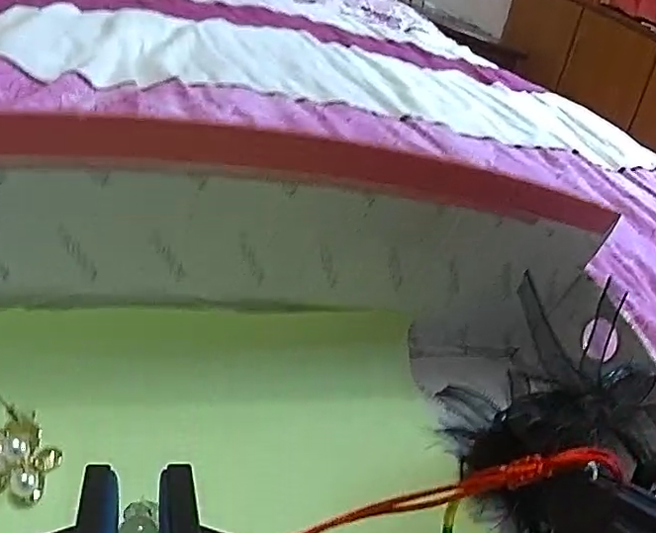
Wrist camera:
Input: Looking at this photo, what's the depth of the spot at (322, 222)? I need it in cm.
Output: roughly 18.2 centimetres
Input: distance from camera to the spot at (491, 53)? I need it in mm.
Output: roughly 1969 millimetres
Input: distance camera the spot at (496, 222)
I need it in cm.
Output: roughly 20.5 centimetres
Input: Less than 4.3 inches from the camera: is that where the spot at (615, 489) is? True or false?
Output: false
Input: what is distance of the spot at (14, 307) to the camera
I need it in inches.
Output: roughly 6.4 inches
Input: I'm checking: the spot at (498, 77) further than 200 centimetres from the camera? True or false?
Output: false
